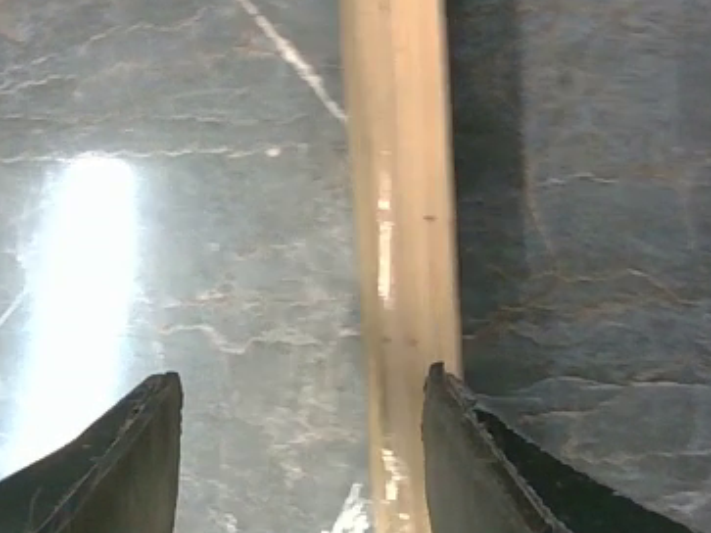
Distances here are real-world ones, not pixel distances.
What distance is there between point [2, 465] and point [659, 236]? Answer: 17.8 cm
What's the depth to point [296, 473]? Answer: 19.2 cm
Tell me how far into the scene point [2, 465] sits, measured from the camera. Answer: 22.7 cm
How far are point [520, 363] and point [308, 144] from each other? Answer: 6.3 cm
